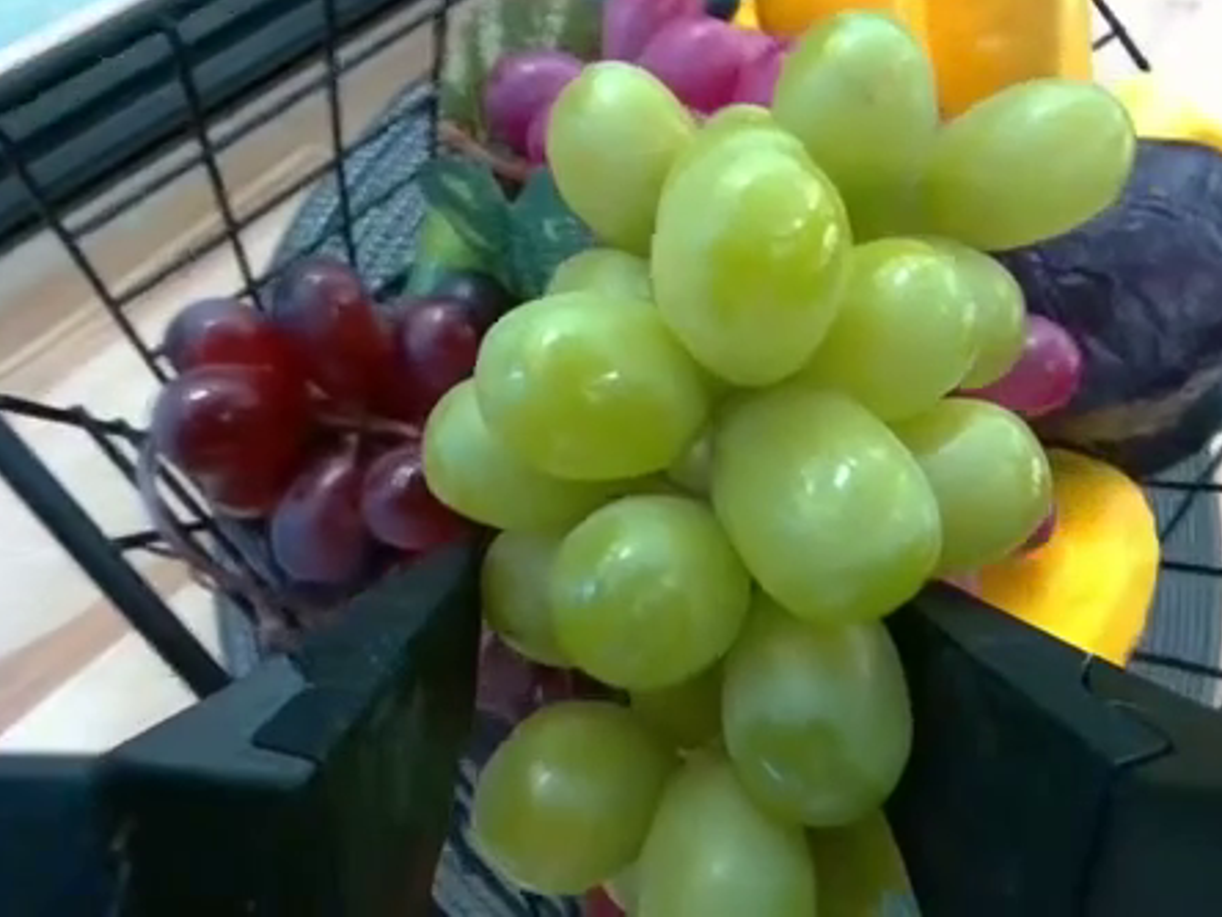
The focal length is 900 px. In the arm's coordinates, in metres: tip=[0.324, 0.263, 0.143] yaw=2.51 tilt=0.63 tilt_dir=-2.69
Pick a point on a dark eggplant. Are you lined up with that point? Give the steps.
Dark eggplant: pixel (1151, 285)
Spot straight below the gripper: (674, 586)
Offset right in the image ≈ 0.092 m
Offset up in the image ≈ 0.051 m
Image right, in the arm's axes = (cos(yaw), sin(yaw)) = (cos(2.51), sin(2.51)) = (-0.807, 0.590)
Image up, in the arm's axes = (-sin(yaw), cos(yaw)) = (-0.590, -0.807)
Move = offset right × image right + offset up × image up = 0.092 × (-0.807, 0.590) + 0.051 × (-0.590, -0.807) = (-0.104, 0.013) m
New position = tip + move = (0.324, 0.263) + (-0.104, 0.013) = (0.220, 0.276) m
Length of the move = √((-0.104)² + 0.013²) = 0.105 m
Lined up (within 0.02 m)? 0.105 ≥ 0.02, so no
